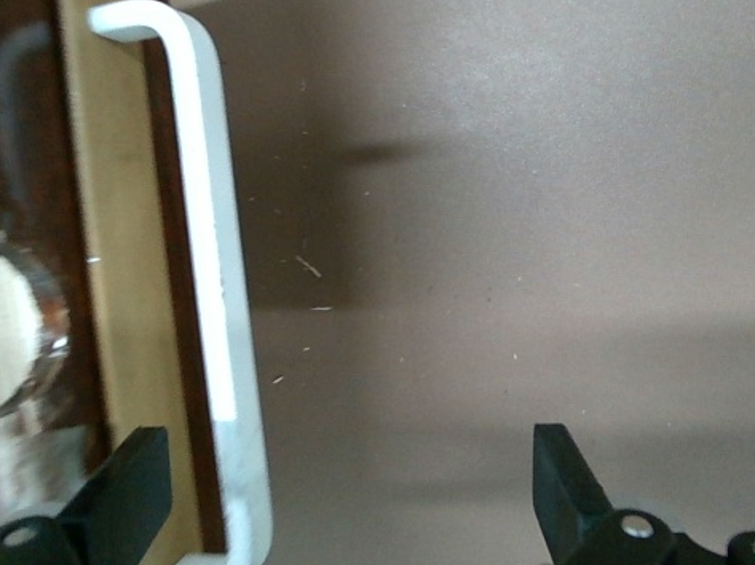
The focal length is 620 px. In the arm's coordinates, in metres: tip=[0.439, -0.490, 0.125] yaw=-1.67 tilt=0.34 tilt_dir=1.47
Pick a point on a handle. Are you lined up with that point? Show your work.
Handle: at (125, 21)
Spot straight below the gripper: (467, 318)
Offset right in the image ≈ -0.061 m
Offset up in the image ≈ 0.115 m
Image right, in the arm's axes = (cos(yaw), sin(yaw)) = (cos(-1.67), sin(-1.67)) = (-0.099, -0.995)
Image up, in the arm's axes = (-sin(yaw), cos(yaw)) = (0.995, -0.099)
Move = offset right · image right + offset up · image up = -0.061 · (-0.099, -0.995) + 0.115 · (0.995, -0.099) = (0.120, 0.049) m
New position = tip + move = (0.439, -0.490) + (0.120, 0.049) = (0.559, -0.441) m
Distance to move = √(0.120² + 0.049²) = 0.130 m
Lined up (within 0.02 m)? 0.130 ≥ 0.02, so no
